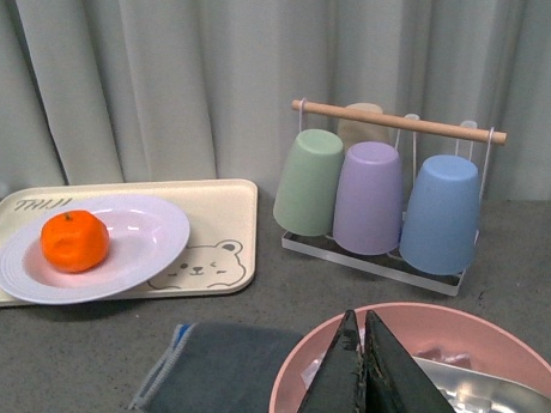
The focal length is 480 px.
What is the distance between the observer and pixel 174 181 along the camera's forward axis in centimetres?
77.3

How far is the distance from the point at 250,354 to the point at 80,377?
164mm

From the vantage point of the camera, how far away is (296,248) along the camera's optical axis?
2.029 feet

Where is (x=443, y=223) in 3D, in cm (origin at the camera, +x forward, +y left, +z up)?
(45.5, -16.4, -1.6)

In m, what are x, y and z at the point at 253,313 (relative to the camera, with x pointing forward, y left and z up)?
(0.528, 0.024, -0.118)

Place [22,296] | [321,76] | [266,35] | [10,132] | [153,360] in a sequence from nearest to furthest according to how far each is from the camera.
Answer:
[153,360] → [22,296] → [266,35] → [321,76] → [10,132]

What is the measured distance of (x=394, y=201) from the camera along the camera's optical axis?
49.4cm

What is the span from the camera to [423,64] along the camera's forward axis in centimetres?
67.7

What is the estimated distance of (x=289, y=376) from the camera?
1.091 ft

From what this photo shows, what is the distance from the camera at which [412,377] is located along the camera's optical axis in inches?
3.04

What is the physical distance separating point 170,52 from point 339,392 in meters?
0.642

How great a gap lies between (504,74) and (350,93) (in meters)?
0.226

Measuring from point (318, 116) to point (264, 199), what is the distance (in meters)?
0.187

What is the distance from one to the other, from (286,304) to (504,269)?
0.902ft

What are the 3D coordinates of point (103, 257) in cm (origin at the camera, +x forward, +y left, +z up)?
(60.7, 21.3, -6.4)

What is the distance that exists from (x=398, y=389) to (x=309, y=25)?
0.615m

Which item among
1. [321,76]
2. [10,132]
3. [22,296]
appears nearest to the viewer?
[22,296]

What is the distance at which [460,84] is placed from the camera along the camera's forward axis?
0.662 meters

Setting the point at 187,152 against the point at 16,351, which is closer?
the point at 16,351

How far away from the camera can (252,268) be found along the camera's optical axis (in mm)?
584

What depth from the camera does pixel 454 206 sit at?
447 mm

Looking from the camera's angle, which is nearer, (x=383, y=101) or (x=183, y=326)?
(x=183, y=326)

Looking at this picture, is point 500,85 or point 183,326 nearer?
point 183,326
